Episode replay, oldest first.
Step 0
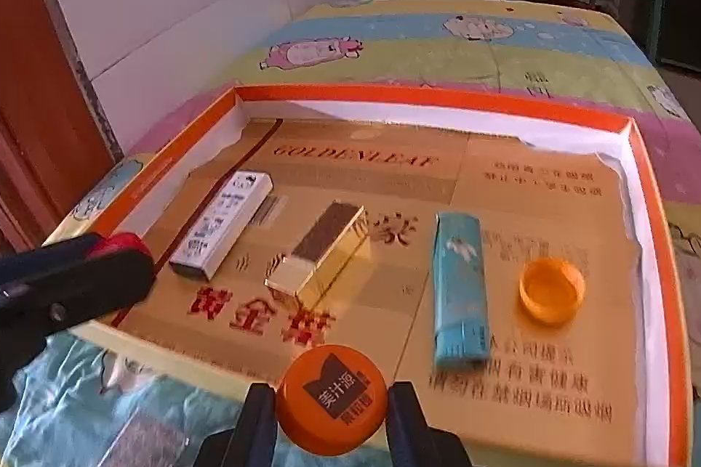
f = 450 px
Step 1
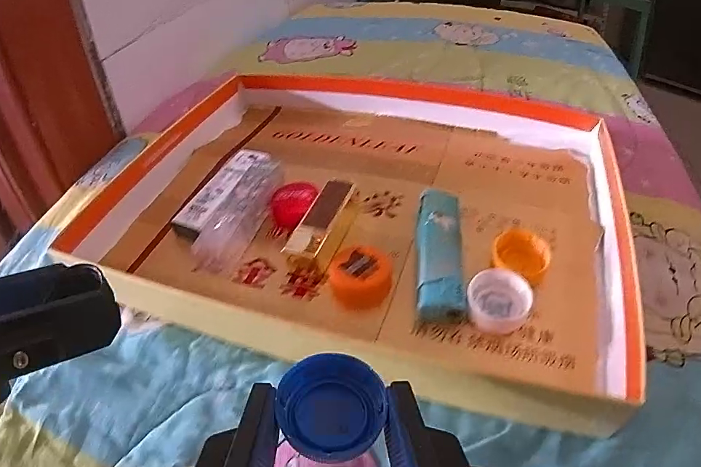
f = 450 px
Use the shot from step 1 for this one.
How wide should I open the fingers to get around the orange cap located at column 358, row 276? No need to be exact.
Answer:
I'd estimate 3 cm.
